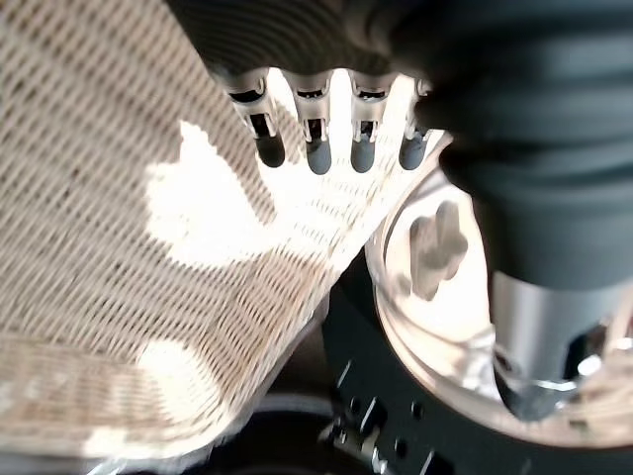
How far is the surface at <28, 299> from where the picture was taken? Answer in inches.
6.6
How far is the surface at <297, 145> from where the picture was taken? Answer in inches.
8.6
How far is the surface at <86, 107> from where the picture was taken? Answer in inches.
6.1
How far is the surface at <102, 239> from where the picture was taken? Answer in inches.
7.0
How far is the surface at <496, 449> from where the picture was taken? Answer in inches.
9.5
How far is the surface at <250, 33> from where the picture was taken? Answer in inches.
2.6
